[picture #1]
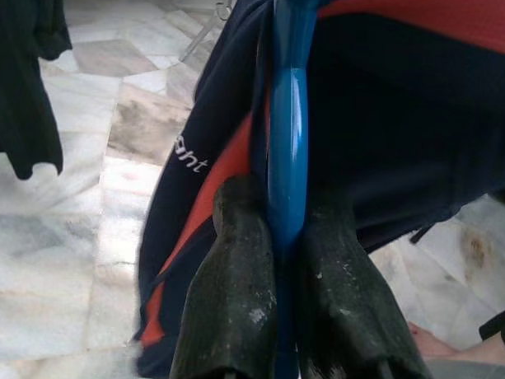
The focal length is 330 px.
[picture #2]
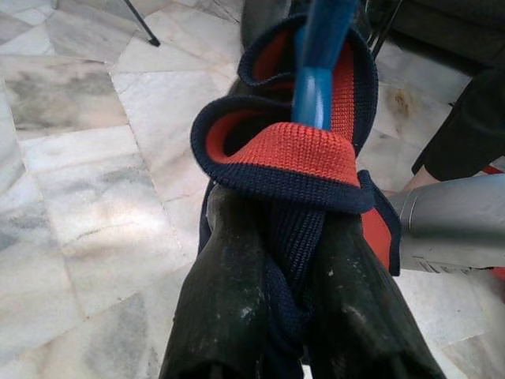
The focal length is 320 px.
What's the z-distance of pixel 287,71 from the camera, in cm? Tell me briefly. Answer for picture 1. The camera is 7.4cm from pixel 287,71.
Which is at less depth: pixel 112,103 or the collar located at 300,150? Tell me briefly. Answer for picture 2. Going with the collar located at 300,150.
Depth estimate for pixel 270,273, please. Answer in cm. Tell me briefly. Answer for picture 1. It's about 6.2cm away.
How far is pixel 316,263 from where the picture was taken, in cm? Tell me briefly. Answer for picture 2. It's roughly 6.4cm from the lens.
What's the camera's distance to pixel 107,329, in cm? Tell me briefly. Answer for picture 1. Approximately 75.5cm.
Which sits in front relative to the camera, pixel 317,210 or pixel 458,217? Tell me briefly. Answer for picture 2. Should be pixel 317,210.
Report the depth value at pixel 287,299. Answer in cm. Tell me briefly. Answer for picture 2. I'd say 6.5cm.
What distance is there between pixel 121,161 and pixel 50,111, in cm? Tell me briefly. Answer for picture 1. About 35.3cm, straight-line.
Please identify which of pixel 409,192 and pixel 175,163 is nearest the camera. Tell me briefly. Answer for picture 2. The closer one is pixel 409,192.
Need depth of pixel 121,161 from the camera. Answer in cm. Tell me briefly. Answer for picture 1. 103.2cm, roughly.
